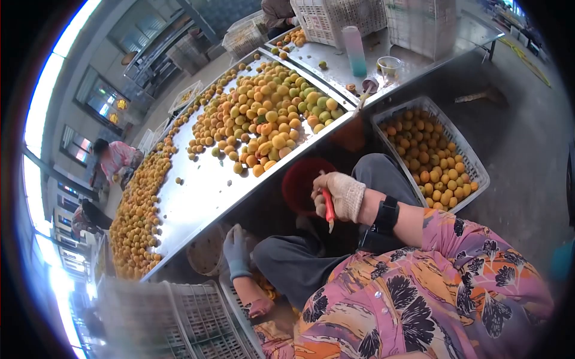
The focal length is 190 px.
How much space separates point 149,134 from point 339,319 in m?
2.918

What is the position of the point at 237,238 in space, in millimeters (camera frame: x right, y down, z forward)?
(-152, 128, 414)

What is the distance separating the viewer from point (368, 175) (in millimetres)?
441

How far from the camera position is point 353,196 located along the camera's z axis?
0.986ft

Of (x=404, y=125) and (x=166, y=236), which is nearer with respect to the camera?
(x=404, y=125)

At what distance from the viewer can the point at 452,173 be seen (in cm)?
54.2

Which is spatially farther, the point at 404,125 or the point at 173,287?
the point at 404,125

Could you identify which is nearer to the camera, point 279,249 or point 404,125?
point 279,249

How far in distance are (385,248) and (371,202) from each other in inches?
3.30

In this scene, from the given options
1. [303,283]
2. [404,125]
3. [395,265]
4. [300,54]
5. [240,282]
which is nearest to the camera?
[395,265]

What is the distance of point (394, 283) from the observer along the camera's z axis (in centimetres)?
20.3

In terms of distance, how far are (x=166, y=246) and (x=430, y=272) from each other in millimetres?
1064

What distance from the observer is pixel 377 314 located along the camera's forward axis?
0.187m

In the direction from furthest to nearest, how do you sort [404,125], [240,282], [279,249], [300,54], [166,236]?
[300,54] → [166,236] → [404,125] → [279,249] → [240,282]

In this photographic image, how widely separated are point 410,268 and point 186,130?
4.473ft

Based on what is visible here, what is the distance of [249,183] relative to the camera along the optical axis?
2.149 ft

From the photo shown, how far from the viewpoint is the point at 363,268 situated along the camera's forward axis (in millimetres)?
271

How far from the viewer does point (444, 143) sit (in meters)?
0.618

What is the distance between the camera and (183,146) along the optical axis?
96.1 centimetres

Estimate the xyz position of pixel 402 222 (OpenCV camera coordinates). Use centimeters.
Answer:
(16.3, 5.9, 25.9)

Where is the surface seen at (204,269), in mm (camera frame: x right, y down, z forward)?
(-481, 421, 764)

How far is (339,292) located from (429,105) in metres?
0.845

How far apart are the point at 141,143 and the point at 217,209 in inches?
105.79
